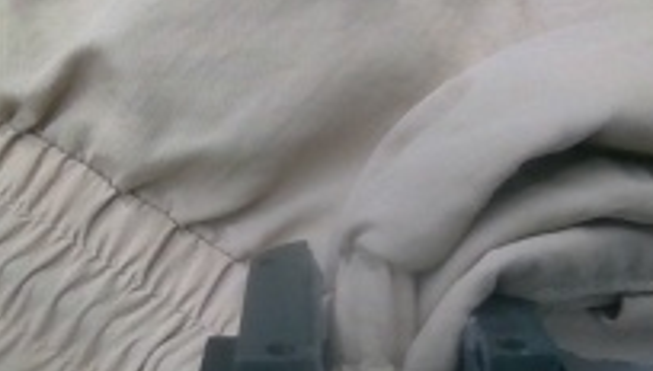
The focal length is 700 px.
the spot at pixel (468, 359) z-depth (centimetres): 8.1
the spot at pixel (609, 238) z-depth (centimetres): 9.2
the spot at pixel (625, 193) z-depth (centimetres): 9.0
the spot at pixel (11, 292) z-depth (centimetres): 16.4
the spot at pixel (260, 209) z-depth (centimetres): 15.9
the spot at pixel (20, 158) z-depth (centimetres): 18.6
